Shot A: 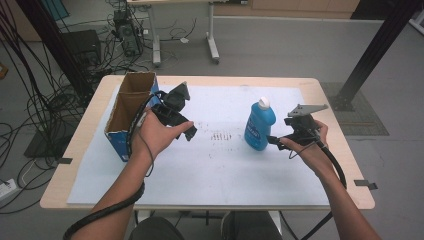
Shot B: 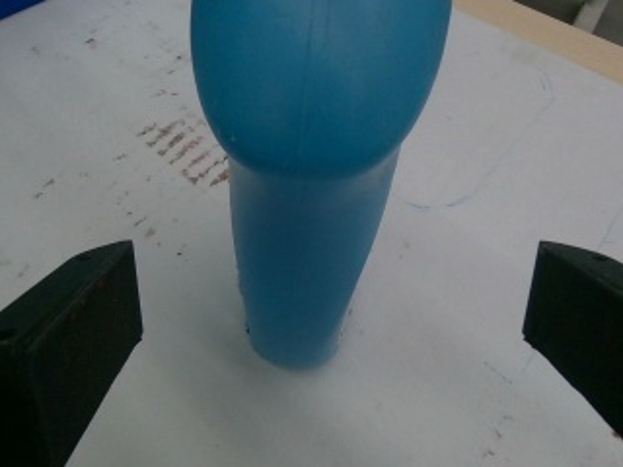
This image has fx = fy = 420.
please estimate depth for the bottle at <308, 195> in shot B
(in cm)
8.7
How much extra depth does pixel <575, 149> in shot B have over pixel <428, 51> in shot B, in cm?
20.7
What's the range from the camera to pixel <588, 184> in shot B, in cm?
27.0
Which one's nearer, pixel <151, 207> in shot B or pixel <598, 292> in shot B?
pixel <598, 292> in shot B
